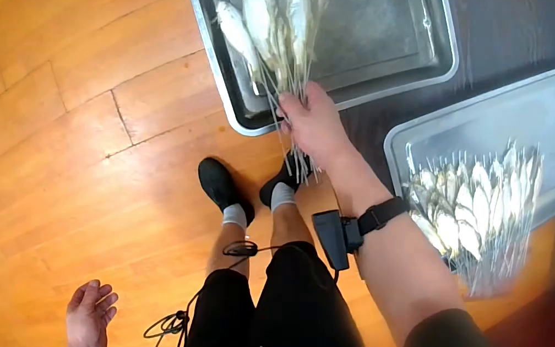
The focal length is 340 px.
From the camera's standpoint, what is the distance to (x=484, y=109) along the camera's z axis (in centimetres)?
56.8

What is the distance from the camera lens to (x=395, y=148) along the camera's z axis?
595mm

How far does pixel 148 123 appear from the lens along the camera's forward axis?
3.356 ft

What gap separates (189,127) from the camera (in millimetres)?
1041

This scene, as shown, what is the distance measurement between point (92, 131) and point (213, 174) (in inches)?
17.71

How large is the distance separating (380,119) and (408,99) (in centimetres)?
6.2

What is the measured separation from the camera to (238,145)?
1.087 meters

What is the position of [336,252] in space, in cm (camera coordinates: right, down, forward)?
(6.5, 8.9, 36.7)

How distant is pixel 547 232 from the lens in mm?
1435

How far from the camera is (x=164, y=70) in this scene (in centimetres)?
96.7

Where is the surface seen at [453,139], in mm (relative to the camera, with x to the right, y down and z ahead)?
(342, -68, 597)

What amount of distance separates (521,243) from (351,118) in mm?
533

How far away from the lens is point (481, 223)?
60.6cm

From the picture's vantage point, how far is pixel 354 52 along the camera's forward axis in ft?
1.714

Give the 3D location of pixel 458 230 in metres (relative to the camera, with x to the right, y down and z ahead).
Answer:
(0.353, 0.115, 0.591)

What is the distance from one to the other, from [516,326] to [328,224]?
73.30 inches

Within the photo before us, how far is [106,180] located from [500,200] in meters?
1.176
